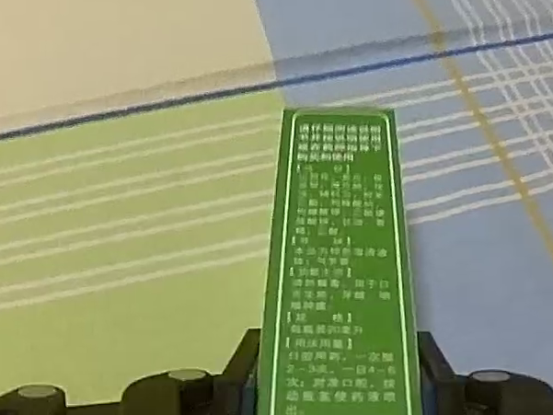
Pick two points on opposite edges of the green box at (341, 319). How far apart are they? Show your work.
True size ≈ 2.8 cm
Opposite edges: (263, 319), (414, 319)
Size in pixels = 414 − 263 = 151 px
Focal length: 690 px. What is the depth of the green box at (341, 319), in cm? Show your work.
Distance = focal length × true size ÷ size in pixels = 690 × 2.8 ÷ 151 = 12.8 cm
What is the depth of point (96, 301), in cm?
20.5
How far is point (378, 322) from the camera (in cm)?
12.6
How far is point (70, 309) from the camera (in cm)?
20.3
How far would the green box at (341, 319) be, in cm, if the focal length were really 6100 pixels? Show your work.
Distance = focal length × true size ÷ size in pixels = 6100 × 2.8 ÷ 151 = 113.1 cm
